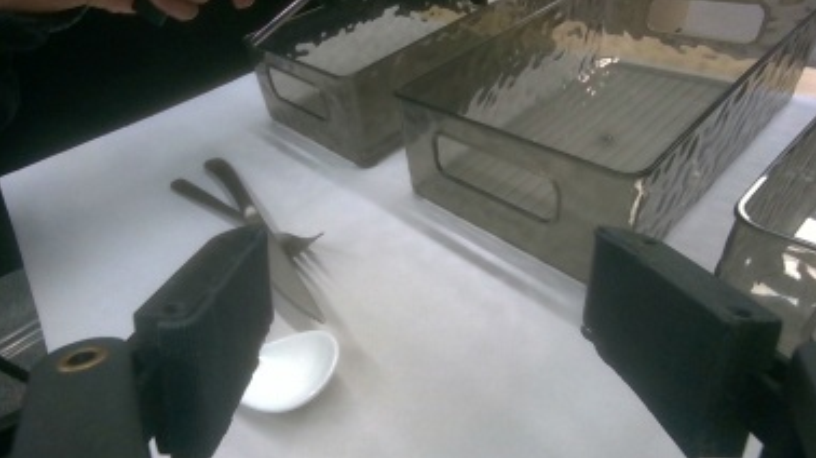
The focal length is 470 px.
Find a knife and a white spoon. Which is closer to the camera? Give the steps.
Knife: pixel (290, 284), depth ≈ 26.1 cm
White spoon: pixel (298, 357), depth ≈ 22.5 cm
Comparison: 22.5 < 26.1
Answer: white spoon
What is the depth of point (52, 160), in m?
0.454
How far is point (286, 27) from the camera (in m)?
0.425
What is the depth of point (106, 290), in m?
0.305
